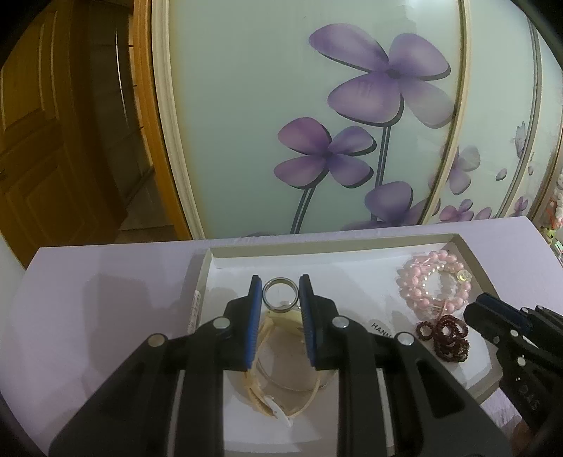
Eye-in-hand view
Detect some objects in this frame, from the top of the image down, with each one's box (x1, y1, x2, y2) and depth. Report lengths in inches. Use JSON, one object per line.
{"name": "floral glass panel", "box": [170, 0, 461, 238], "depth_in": 17.8}
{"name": "white tray", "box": [191, 234, 502, 457], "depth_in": 7.8}
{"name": "pink bead bracelet", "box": [398, 250, 472, 318], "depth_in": 7.2}
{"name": "beige headband", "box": [243, 309, 321, 426], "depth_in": 5.2}

